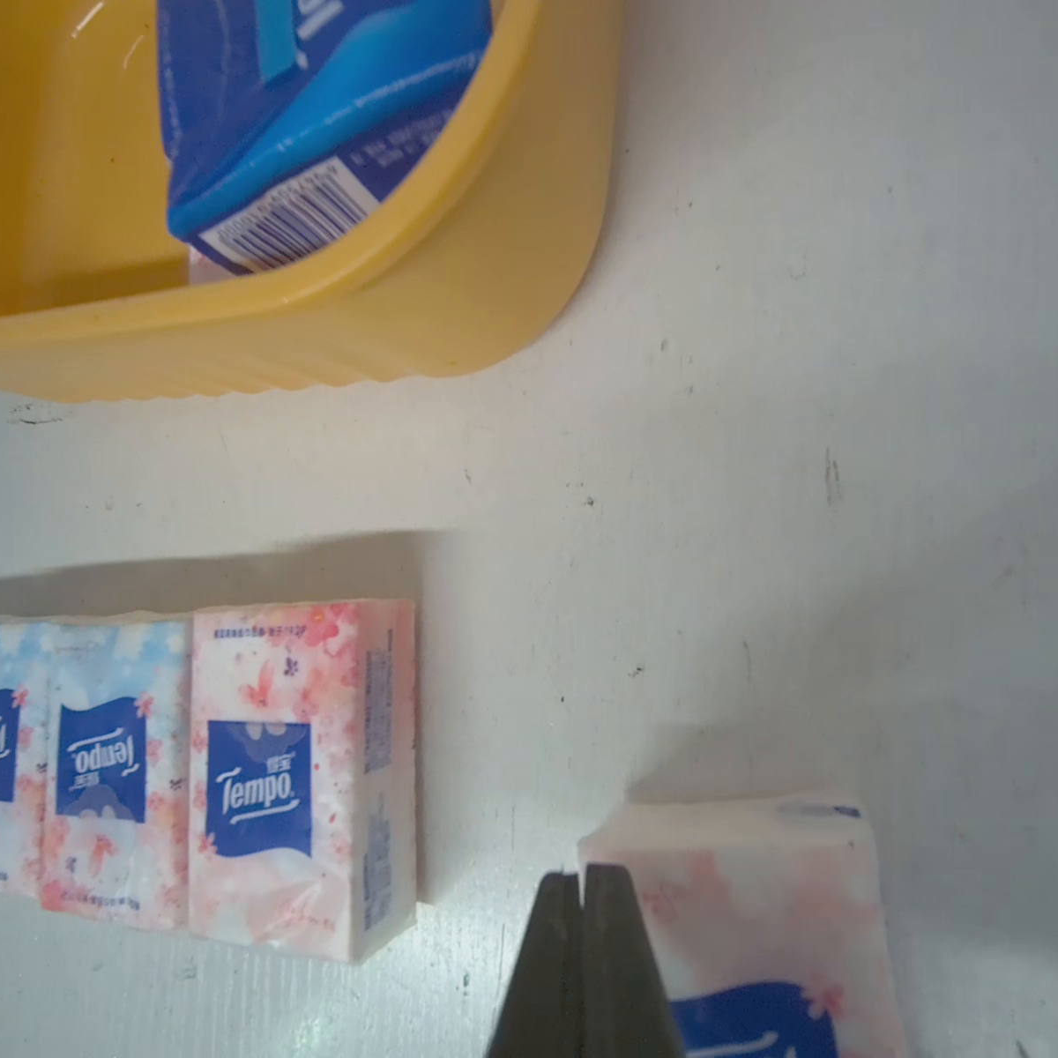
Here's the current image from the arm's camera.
Is the pink-white plastic-wrapped tissue pack at pixel <300, 674> closer to the image's right edge than to its left edge?
no
If the photo were mistakenly rotated 180 degrees and then flipped top-to-bottom, which side of centre would the pink-white plastic-wrapped tissue pack at pixel <300, 674> be on, left or right?
right
